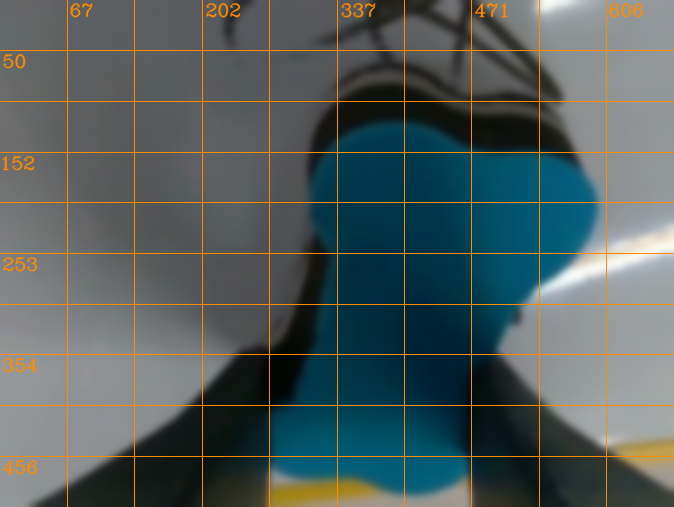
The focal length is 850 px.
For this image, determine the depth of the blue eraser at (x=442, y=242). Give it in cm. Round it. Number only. 12
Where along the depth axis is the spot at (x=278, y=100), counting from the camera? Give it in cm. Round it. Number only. 13
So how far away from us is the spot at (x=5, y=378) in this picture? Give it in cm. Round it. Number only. 17
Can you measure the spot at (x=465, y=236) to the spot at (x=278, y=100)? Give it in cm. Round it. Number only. 4
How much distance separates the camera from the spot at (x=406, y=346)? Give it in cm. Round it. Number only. 13
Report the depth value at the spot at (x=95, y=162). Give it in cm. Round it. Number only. 14
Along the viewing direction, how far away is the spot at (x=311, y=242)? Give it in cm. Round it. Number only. 13
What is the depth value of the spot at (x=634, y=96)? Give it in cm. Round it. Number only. 13
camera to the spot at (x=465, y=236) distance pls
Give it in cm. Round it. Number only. 12
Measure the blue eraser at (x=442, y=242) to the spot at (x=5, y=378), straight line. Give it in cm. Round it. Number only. 10
